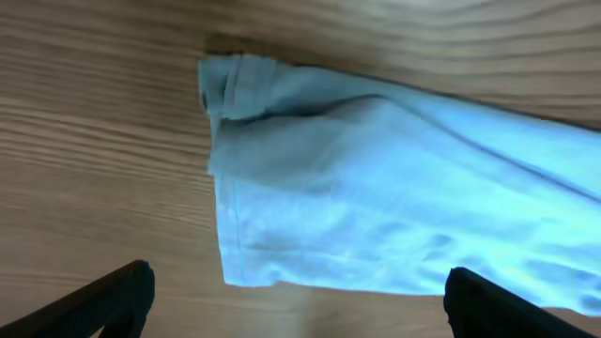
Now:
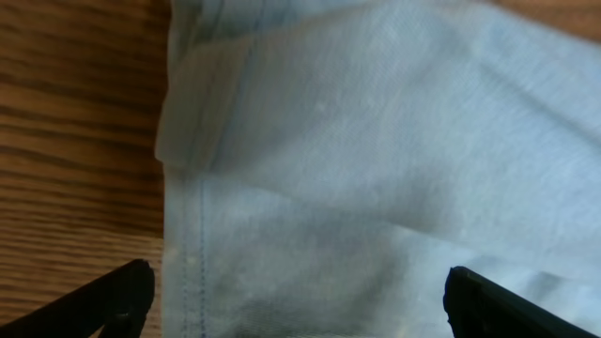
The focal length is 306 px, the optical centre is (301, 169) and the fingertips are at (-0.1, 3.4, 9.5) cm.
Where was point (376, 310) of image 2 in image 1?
[333, 241]
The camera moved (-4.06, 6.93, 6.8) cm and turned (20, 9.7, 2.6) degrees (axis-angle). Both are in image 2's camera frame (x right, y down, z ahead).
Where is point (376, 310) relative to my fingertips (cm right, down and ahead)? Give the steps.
In image 1: (333, 241)
Lens distortion: small
Without the rotation = (333, 241) rotated by (-20, -9.7, -2.6) degrees = (288, 368)
Disparity in x = 288 - 376 = -88 px
Pixels from centre = 288 - 301 = -13 px
Depth = (focal length * move right - pixels from centre * move ahead) / disparity = (306 * (-4.06) - (-13) * 6.8) / (-88) = (-1242.36 - (-88.4)) / (-88) = -1153.96 / (-88) = 13.1 cm
Right of the camera = (x - centre x) * depth / focal length = (376 - 301) * 13.1 / 306 = 3.2 cm
Down from the camera = (y - centre y) * depth / focal length = (310 - 169) * 13.1 / 306 = 6.0 cm
Offset = (right, down, depth) - fingertips = (3.2, 6.0, 13.1) - (-0.1, 3.4, 9.5) = (3.3, 2.6, 3.6) cm
Would the fingertips close on that exact spot? no
